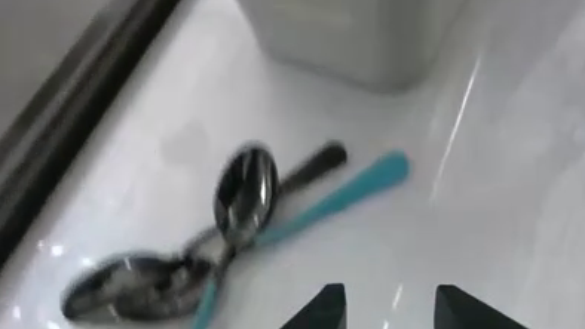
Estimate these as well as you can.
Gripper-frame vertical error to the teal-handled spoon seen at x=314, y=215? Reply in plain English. For the arm to point straight at the teal-handled spoon seen at x=314, y=215, its up/down shift in the gripper's own frame is 0.033 metres down.
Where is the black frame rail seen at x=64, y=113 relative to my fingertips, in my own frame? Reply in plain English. I'd say 0.193 metres left, 0.016 metres up and 0.214 metres forward.
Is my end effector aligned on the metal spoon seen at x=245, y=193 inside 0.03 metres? no
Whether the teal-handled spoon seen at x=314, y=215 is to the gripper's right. no
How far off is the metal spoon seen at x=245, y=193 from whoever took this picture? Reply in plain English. Estimated at 0.256 metres.
